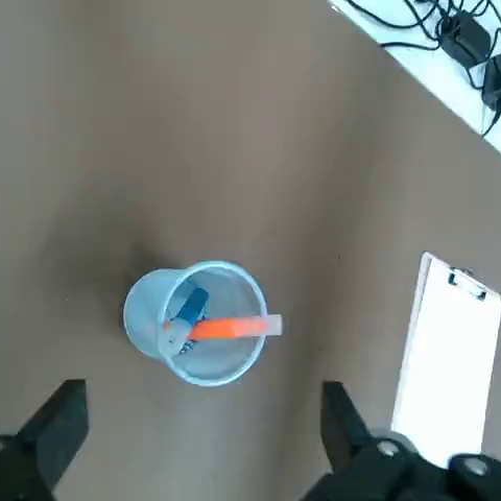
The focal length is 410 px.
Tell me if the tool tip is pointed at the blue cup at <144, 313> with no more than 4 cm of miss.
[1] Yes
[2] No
[2] No
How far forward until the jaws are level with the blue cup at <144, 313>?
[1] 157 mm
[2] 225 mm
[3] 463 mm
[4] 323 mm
[1] 157 mm
